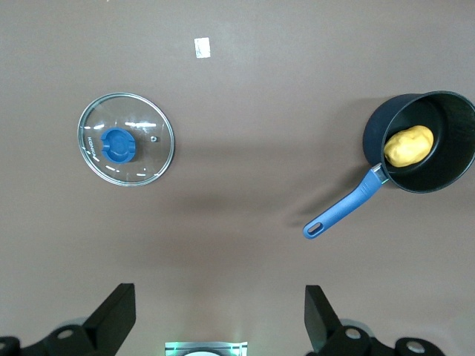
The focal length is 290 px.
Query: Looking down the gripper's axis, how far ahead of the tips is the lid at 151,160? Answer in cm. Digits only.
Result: 37.6
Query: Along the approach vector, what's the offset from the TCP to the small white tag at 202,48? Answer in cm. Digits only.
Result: 34.2
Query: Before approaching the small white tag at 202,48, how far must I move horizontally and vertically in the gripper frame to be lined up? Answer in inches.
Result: left by 2.1; up by 10.1
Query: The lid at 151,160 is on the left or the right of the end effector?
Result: left
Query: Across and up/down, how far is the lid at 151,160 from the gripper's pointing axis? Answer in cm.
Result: left by 15.4; up by 6.8
